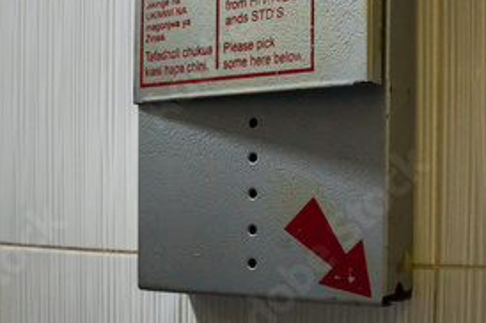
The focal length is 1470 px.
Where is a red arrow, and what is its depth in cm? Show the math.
Pixel: (330, 251)
Edges: (300, 210), (369, 297)
Apparent size = sqrt((369 - 300)^2 + (297 - 210)^2) = 111 px
Actual size ≈ 8.1 cm
Depth = focal length * actual size / apparent size = 1470 * 8.1 / 111 = 107.3 cm
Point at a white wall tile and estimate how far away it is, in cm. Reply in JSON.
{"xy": [428, 63], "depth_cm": 110.7}
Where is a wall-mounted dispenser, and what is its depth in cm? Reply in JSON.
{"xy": [279, 45], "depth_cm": 110.5}
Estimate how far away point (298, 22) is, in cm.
109.6
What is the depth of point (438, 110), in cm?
109.9
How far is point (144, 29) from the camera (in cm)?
119.5
